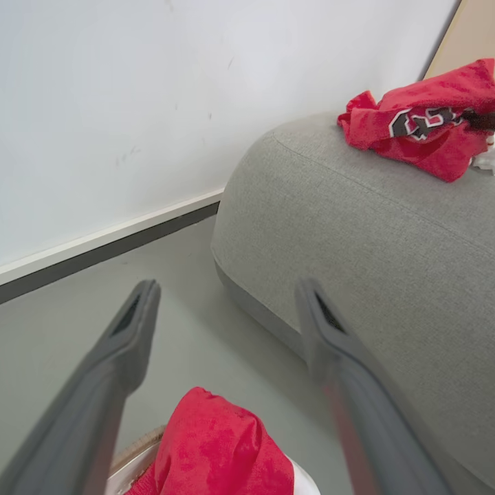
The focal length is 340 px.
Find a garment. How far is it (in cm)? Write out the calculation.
Pixel: (412, 128)
Edges: (413, 84), (439, 177)
Apparent size = √((439 - 413)² + (177 - 84)²) = 97 px
True size ≈ 10.7 cm
Distance = focal length · true size / apparent size = 340 · 10.7 / 97 = 37.5 cm
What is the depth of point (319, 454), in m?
0.462
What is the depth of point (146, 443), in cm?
30.1
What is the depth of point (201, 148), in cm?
69.5
